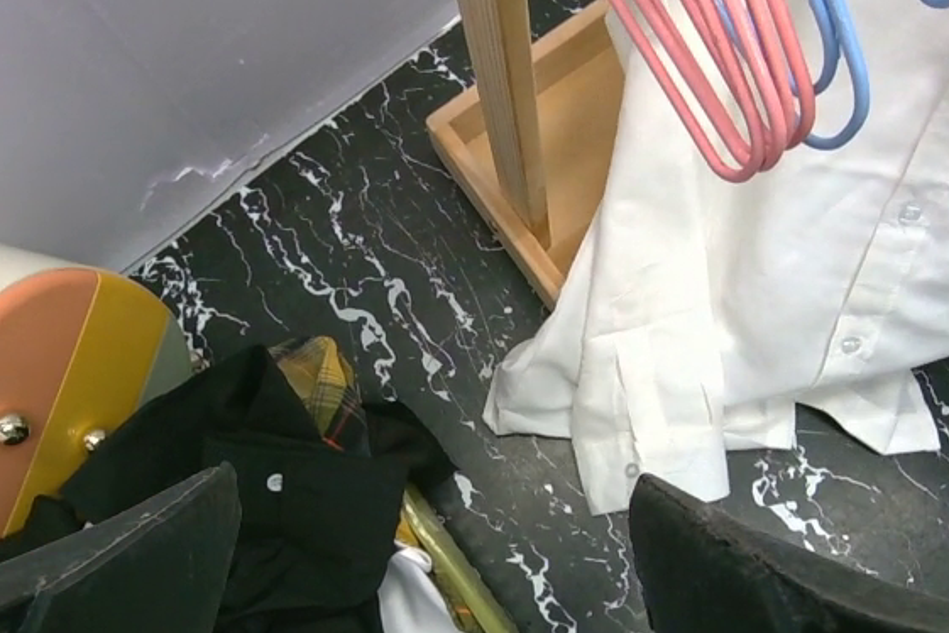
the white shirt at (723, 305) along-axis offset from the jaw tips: 25 cm
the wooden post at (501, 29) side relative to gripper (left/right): right
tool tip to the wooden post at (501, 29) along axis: 25 cm
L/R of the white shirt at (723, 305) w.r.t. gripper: right
